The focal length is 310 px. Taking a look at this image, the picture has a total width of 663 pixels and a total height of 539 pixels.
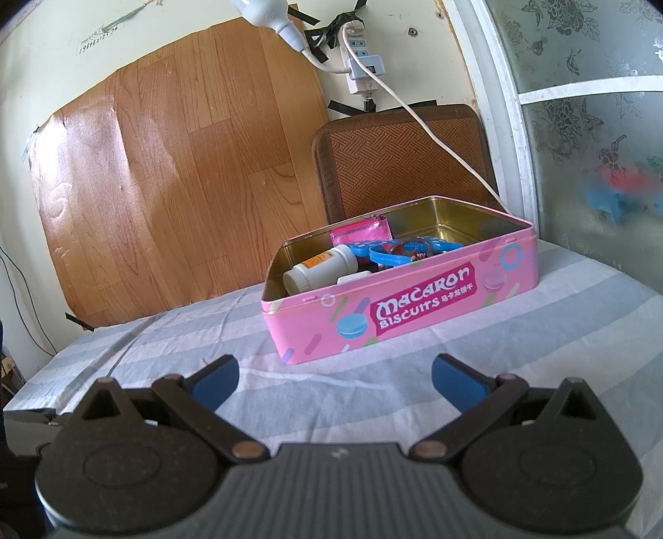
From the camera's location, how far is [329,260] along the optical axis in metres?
0.43

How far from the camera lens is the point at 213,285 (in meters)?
0.61

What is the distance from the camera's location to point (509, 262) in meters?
0.28

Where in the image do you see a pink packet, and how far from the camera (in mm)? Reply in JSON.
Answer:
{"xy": [360, 229], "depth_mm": 483}

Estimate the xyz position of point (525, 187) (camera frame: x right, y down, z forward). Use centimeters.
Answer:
(40.3, -21.2, 55.4)

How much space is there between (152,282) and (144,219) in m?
0.14

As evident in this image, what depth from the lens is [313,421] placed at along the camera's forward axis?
0.22 metres

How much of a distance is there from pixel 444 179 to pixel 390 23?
0.37 metres

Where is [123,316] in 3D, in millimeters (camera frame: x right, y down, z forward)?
(-515, 75, 597)

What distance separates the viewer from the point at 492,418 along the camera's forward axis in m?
0.06

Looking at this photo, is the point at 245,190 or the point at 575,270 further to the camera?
the point at 245,190

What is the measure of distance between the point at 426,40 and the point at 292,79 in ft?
1.01

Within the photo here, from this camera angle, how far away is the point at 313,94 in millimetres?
490

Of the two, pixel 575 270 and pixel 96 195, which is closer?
pixel 575 270

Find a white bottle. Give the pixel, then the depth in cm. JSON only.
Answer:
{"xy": [320, 269], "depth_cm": 41.9}

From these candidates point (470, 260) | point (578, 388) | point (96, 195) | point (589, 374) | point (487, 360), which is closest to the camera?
point (578, 388)

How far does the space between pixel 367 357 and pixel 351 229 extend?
265 millimetres

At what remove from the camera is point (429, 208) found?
55.1 cm

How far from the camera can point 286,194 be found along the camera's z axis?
1.853 feet
